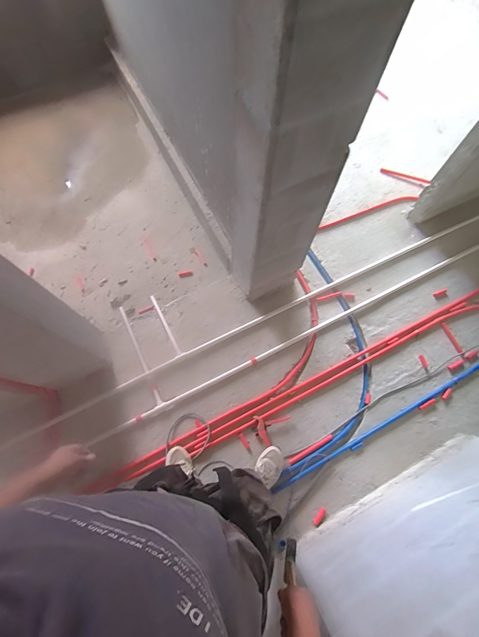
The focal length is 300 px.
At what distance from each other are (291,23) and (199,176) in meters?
1.370

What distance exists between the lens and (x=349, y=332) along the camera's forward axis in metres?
1.633

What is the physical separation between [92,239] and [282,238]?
1.580m

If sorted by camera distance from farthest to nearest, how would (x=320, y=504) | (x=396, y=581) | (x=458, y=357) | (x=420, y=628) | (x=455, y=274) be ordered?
(x=455, y=274) > (x=458, y=357) > (x=320, y=504) > (x=396, y=581) > (x=420, y=628)

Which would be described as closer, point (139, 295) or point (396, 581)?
point (396, 581)

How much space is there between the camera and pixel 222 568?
1.115 feet

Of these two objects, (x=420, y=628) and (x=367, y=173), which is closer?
(x=420, y=628)

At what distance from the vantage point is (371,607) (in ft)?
2.465

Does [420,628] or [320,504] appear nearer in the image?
[420,628]

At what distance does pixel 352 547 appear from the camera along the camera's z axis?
3.317 feet

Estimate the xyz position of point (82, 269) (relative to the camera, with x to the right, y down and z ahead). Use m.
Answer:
(-1.091, -0.345, 2.114)

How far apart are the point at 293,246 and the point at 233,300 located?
512 mm

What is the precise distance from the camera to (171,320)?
5.440ft

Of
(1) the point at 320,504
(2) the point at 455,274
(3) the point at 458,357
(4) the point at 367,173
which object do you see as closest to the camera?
(1) the point at 320,504

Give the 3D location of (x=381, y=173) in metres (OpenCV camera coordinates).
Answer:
(0.959, -0.987, 2.028)

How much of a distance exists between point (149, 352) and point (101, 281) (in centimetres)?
80.1

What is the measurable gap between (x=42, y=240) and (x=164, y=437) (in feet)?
5.615

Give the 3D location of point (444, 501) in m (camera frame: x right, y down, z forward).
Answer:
(0.679, 0.608, 1.001)

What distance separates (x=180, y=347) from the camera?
1592 mm

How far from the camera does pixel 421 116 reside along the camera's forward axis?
2189 millimetres

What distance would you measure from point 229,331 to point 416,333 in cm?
101.6

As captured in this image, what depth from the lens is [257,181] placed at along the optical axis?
0.913m

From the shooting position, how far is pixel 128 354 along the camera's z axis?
63.00 inches
